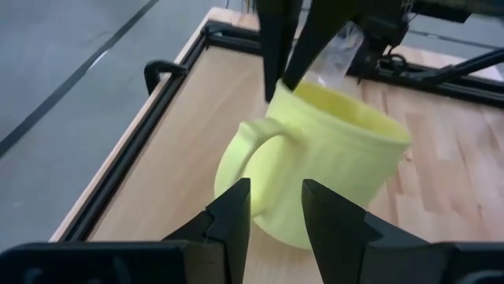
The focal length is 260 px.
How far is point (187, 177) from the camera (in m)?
0.215
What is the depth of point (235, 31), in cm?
57.1
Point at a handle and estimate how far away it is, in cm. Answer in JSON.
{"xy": [257, 130], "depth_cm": 11.3}
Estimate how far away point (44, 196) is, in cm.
100.4
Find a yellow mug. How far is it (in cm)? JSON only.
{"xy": [324, 139], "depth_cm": 12.3}
